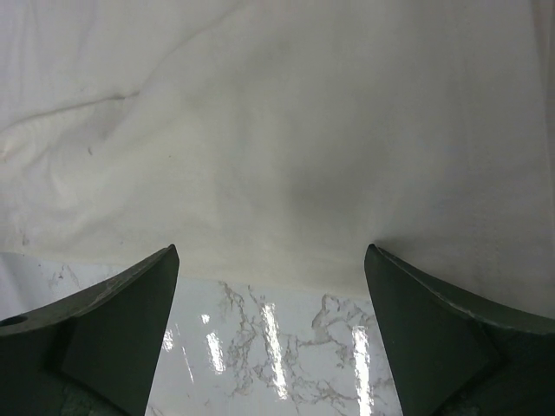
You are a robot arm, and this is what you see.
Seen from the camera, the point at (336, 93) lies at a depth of 13.6 cm.
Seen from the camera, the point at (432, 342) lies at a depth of 8.9 cm.
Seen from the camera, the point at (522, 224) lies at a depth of 11.8 cm.
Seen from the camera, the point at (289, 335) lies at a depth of 19.9 cm.
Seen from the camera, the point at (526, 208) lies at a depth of 11.5 cm.
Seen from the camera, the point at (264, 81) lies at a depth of 15.2 cm.
